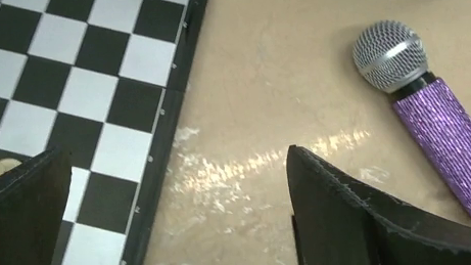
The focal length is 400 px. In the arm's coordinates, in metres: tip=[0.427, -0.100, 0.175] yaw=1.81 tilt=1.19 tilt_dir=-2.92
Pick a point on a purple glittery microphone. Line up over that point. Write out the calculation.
Purple glittery microphone: pixel (389, 54)
Going straight down, the gripper lands at: (177, 193)
Error right in the picture ~ 0.155 m
Error up in the picture ~ 0.094 m
Picture right, in the arm's axes = (cos(yaw), sin(yaw)) = (cos(1.81), sin(1.81)) = (-0.237, 0.972)
Picture up, in the arm's axes = (-sin(yaw), cos(yaw)) = (-0.972, -0.237)
Move = error right * picture right + error up * picture up = 0.155 * (-0.237, 0.972) + 0.094 * (-0.972, -0.237) = (-0.128, 0.128) m
Target = tip + move = (0.427, -0.100) + (-0.128, 0.128) = (0.299, 0.028) m
Length of the move = sqrt((-0.128)**2 + 0.128**2) = 0.181 m
Already lined up (within 0.02 m)? 0.181 >= 0.02, so no
